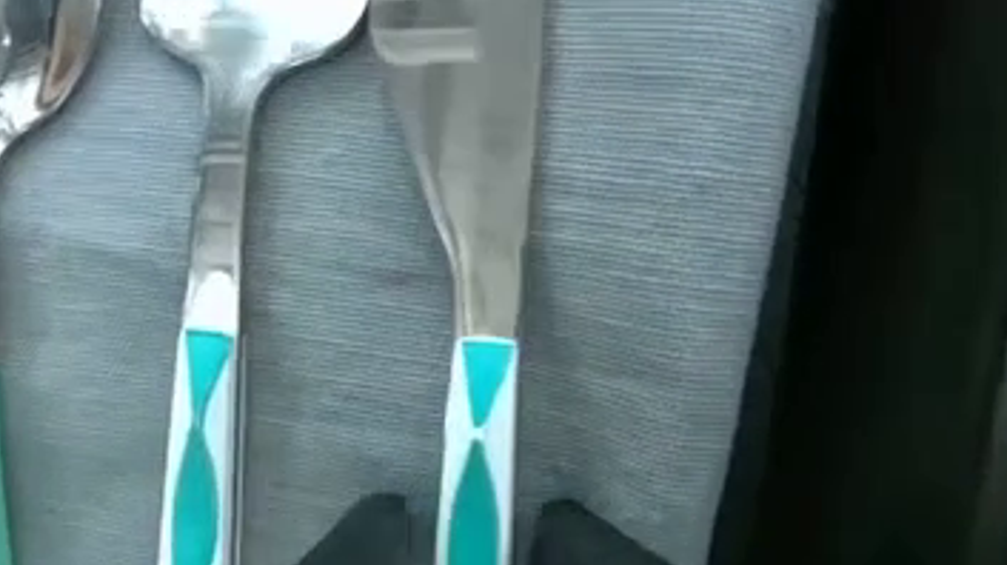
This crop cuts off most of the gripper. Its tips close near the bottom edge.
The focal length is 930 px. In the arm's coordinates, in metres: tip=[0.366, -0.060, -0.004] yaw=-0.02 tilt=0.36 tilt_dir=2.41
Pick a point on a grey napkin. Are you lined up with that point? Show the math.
Grey napkin: pixel (634, 252)
Where the gripper would land: (488, 547)
Offset right in the image ~ 0.015 m
Offset up in the image ~ 0.034 m
Image right, in the arm's axes = (cos(yaw), sin(yaw)) = (cos(-0.02), sin(-0.02)) = (1.000, -0.020)
Image up, in the arm's axes = (-sin(yaw), cos(yaw)) = (0.020, 1.000)
Move = offset right * image right + offset up * image up = 0.015 * (1.000, -0.020) + 0.034 * (0.020, 1.000) = (0.016, 0.034) m
Target = tip + move = (0.366, -0.060) + (0.016, 0.034) = (0.382, -0.026) m
Distance to move = sqrt(0.016**2 + 0.034**2) = 0.038 m
Lined up (within 0.02 m)? 0.038 >= 0.02, so no
